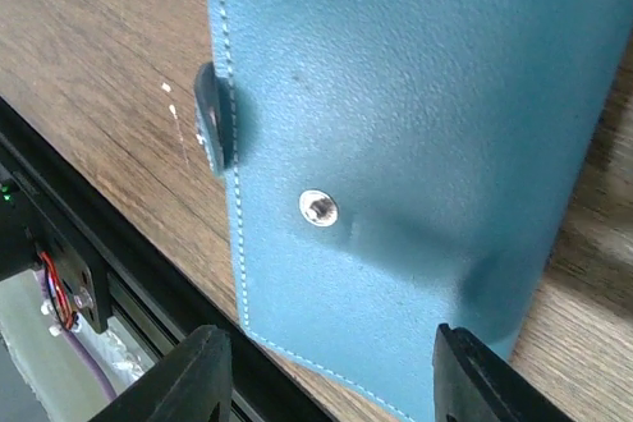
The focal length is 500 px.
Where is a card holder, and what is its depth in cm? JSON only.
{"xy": [402, 90], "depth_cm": 8.3}
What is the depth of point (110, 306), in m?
0.32
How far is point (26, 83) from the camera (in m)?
0.29
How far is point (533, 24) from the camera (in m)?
0.07
